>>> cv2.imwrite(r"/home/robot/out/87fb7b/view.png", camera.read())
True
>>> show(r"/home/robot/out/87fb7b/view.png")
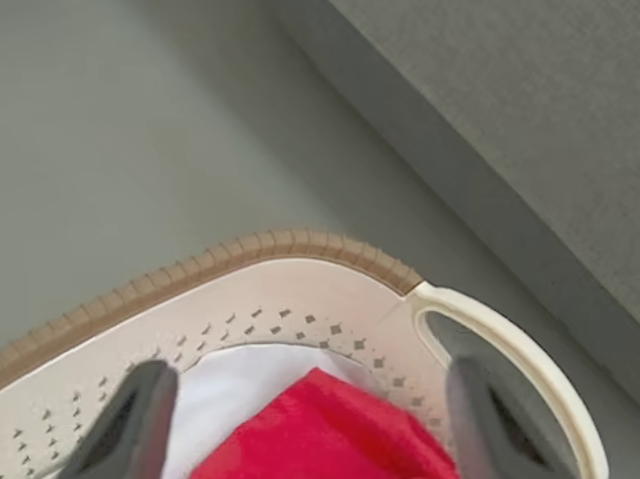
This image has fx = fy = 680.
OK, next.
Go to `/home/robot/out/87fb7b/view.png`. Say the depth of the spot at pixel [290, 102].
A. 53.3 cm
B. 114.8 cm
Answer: A. 53.3 cm
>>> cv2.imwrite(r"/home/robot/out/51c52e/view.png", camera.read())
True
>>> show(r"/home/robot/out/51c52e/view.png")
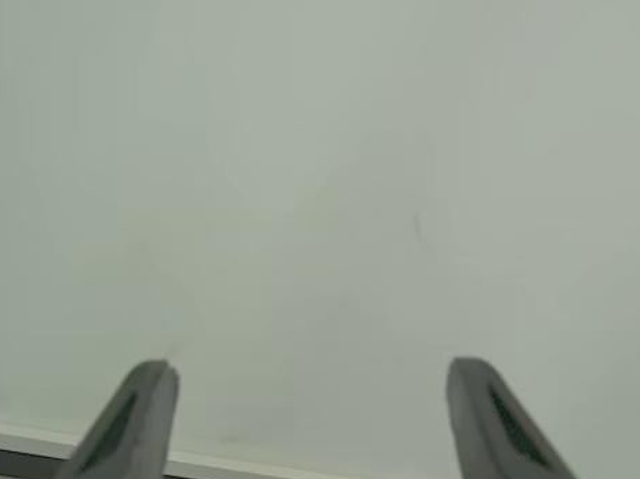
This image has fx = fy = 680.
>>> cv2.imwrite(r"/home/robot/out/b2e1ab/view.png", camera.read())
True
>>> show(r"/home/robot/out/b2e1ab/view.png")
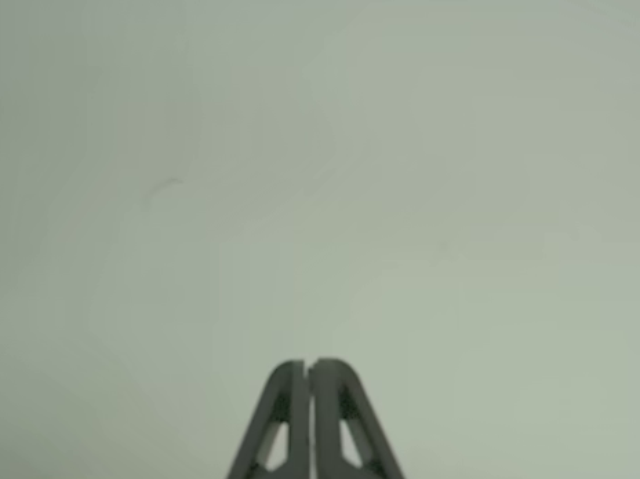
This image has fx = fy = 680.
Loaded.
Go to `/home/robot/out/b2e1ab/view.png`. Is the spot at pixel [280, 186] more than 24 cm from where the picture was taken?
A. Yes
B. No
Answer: A. Yes
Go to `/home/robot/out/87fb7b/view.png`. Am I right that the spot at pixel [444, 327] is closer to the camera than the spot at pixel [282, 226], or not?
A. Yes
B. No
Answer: A. Yes
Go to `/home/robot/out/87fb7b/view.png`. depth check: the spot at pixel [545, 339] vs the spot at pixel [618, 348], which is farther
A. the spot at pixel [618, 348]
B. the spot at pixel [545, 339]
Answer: B. the spot at pixel [545, 339]
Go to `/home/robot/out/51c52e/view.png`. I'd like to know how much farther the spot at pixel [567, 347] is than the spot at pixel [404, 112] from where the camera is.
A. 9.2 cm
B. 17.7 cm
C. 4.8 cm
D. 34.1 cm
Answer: A. 9.2 cm
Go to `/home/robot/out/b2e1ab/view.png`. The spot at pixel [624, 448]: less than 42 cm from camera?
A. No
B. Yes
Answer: A. No
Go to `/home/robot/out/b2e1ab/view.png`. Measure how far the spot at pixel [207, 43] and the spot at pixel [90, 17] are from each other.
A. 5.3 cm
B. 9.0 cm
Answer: B. 9.0 cm
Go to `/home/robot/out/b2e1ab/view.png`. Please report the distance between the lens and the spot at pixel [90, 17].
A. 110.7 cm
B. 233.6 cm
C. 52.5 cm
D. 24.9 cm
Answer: C. 52.5 cm
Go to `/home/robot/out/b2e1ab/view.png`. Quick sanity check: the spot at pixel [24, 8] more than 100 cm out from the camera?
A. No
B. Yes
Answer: A. No
